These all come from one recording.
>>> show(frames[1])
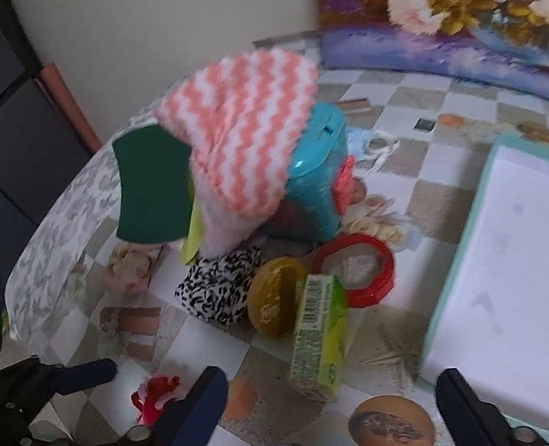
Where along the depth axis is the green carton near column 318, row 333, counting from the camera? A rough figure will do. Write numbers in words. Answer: fifteen centimetres
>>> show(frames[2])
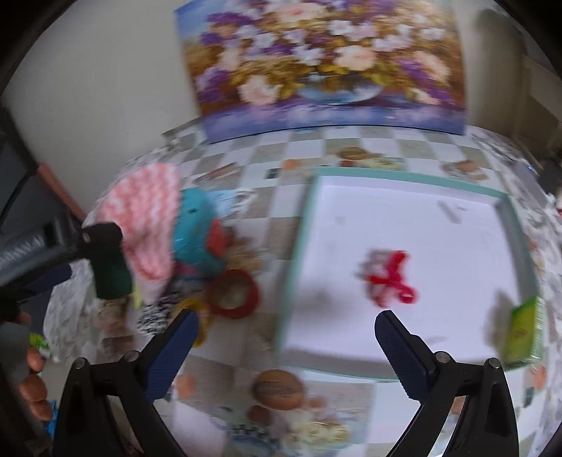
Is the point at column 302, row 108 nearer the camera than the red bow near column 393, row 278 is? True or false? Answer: false
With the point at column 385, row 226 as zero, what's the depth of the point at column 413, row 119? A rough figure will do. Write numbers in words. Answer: nine centimetres
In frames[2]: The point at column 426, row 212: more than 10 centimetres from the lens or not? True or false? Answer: true
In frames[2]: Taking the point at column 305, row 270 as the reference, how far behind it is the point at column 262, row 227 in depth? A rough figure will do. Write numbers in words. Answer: five centimetres
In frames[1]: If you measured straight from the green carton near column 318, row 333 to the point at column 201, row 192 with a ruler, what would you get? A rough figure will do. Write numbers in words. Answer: twelve centimetres
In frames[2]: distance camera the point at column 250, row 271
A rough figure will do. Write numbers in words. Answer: twenty-four centimetres
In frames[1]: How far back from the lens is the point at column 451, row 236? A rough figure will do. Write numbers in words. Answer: twenty centimetres
